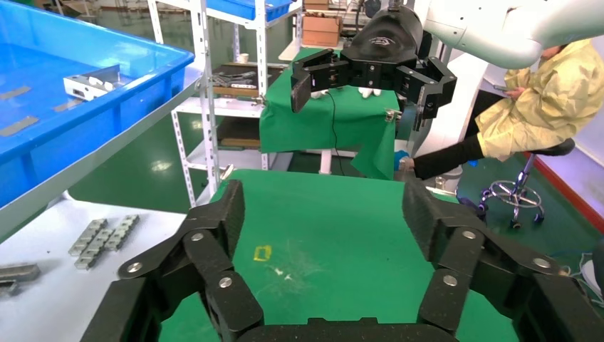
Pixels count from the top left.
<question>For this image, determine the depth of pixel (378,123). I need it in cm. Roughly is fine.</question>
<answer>109 centimeters</answer>
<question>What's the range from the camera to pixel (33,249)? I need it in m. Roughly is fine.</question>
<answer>0.65 meters</answer>
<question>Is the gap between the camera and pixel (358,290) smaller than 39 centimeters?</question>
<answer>No</answer>
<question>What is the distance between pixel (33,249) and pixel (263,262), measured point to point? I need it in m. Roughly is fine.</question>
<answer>0.51 meters</answer>
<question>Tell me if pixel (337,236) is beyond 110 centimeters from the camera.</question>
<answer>No</answer>
